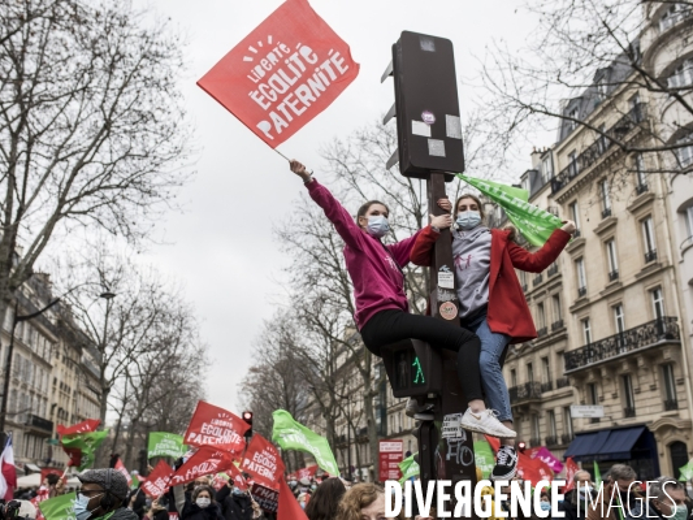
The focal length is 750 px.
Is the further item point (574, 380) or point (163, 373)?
point (163, 373)

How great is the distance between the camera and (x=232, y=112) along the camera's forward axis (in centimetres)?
483

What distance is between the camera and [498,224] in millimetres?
42004

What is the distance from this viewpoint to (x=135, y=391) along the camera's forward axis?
143 feet

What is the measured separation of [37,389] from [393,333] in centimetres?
7548

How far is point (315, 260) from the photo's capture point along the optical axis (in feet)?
101

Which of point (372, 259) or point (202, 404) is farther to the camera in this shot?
point (202, 404)

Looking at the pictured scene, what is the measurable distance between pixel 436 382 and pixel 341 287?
27.0 metres

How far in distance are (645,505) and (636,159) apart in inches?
403

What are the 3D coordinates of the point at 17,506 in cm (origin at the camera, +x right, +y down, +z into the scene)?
(-324, 243, 736)

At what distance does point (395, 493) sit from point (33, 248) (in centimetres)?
1590

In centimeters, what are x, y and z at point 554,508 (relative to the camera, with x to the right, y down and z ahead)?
(129, 155, 471)

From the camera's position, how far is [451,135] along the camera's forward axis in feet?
14.7

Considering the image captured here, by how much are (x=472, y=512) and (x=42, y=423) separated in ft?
243

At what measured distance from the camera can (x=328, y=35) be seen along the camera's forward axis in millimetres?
5268

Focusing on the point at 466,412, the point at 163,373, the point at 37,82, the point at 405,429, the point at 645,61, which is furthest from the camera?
the point at 405,429

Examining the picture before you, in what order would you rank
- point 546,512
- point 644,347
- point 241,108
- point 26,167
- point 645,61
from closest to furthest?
point 241,108 → point 546,512 → point 26,167 → point 645,61 → point 644,347

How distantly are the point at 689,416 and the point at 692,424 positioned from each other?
13.6 inches

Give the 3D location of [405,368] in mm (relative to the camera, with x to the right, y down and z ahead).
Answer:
(325, 603, 4194)

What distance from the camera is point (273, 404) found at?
61652 mm

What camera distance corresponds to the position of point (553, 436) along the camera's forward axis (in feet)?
134

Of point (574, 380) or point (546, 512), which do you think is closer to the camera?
point (546, 512)

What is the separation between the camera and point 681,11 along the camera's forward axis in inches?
511
